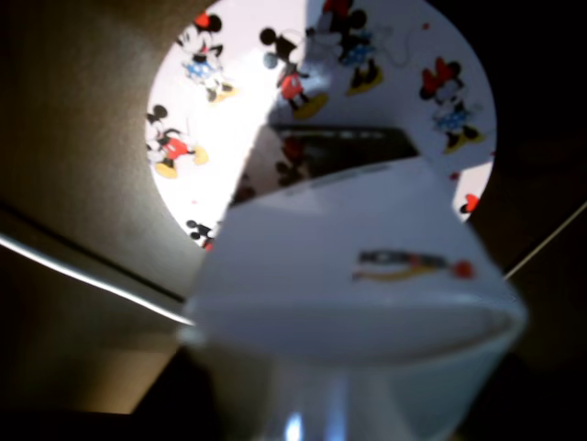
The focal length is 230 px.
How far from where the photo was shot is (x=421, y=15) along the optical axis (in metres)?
0.084

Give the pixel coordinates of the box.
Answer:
[367,276]

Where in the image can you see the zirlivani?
(220, 118)
